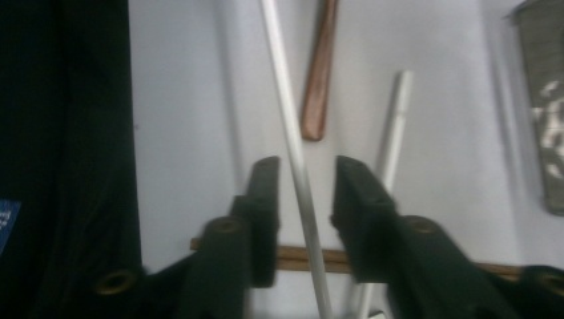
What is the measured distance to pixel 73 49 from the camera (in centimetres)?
22.8

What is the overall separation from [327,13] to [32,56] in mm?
205

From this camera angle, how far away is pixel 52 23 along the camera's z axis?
21.4 cm

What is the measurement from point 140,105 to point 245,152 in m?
0.071

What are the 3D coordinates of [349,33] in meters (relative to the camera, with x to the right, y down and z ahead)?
(0.046, -0.085, 0.195)

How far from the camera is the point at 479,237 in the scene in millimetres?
191

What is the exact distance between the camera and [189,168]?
17.9 centimetres

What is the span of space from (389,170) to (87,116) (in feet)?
0.751

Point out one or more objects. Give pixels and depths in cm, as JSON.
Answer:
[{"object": "brown chopstick", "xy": [299, 258], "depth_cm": 17.8}]

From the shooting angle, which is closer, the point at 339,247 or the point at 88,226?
the point at 339,247

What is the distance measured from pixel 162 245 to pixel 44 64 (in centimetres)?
15.7

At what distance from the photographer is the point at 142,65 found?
0.595ft

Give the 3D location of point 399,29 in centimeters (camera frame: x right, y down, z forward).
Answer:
(8.1, -8.9, 19.8)

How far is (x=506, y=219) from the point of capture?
0.194 meters

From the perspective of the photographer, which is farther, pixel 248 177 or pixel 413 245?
pixel 248 177

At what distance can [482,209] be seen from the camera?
0.193 metres

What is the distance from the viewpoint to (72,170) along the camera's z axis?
0.704 feet
